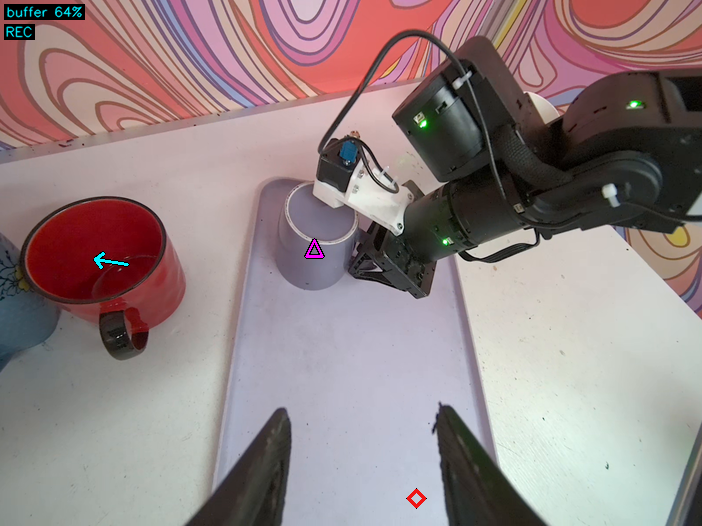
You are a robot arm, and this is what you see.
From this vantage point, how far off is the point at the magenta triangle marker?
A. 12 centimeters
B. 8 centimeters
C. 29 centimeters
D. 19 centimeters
C
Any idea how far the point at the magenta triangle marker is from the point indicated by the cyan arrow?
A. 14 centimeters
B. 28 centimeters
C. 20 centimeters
C
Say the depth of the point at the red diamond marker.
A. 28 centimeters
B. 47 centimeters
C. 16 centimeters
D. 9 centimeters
A
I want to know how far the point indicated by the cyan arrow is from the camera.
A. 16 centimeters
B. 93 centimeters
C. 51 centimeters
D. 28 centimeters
D
